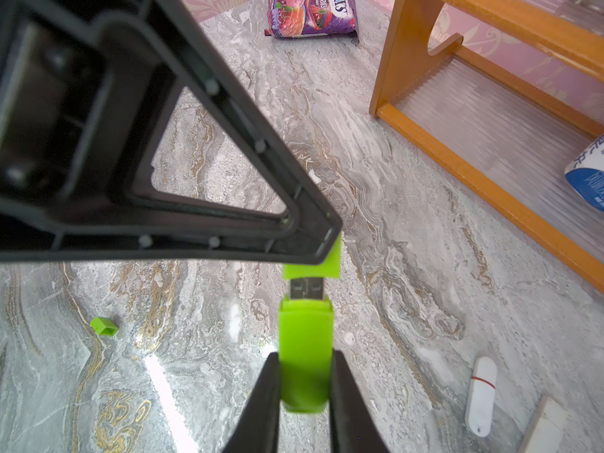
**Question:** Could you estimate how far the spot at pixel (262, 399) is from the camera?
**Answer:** Approximately 71 millimetres

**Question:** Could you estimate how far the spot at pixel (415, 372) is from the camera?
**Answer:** Approximately 235 millimetres

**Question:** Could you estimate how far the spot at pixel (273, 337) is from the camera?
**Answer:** Approximately 249 millimetres

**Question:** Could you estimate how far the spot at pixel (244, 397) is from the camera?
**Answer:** Approximately 231 millimetres

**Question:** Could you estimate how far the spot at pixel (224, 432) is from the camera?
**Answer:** Approximately 221 millimetres

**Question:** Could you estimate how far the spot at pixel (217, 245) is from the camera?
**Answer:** Approximately 65 millimetres

